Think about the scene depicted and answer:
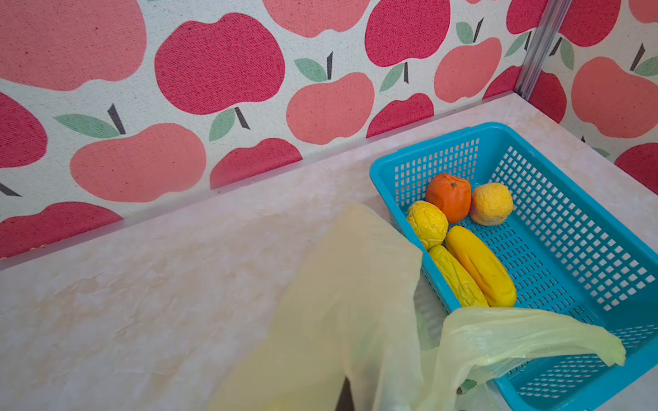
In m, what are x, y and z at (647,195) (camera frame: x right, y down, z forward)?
(0.591, -0.017, 0.497)

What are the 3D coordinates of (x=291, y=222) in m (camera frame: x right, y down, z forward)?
(-0.061, 0.028, 0.532)

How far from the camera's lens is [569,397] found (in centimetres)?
25.6

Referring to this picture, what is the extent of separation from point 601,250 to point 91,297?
72.1 centimetres

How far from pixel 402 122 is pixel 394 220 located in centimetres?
37.1

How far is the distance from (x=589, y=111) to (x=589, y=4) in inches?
8.08

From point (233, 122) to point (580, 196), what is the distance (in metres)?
0.554

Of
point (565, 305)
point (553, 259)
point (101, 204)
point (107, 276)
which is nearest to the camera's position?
point (565, 305)

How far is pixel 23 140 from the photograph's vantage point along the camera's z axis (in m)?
0.462

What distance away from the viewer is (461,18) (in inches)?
22.84

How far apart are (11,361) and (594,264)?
777 mm

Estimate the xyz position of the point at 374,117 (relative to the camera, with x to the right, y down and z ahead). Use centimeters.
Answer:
(10.4, -18.1, 65.7)

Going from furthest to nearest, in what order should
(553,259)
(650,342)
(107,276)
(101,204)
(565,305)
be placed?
(101,204) > (107,276) > (553,259) > (565,305) > (650,342)

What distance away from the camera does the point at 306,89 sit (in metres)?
0.562

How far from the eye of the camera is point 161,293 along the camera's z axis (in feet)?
1.556

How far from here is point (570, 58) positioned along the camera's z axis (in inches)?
24.95

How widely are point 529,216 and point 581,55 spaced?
425mm

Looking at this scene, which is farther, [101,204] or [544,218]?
[101,204]

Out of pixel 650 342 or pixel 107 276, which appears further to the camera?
pixel 107 276

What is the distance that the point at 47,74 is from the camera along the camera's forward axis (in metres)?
0.424

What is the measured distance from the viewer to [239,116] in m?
0.549

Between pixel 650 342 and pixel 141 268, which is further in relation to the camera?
pixel 141 268

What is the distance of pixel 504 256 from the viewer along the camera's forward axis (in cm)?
45.4
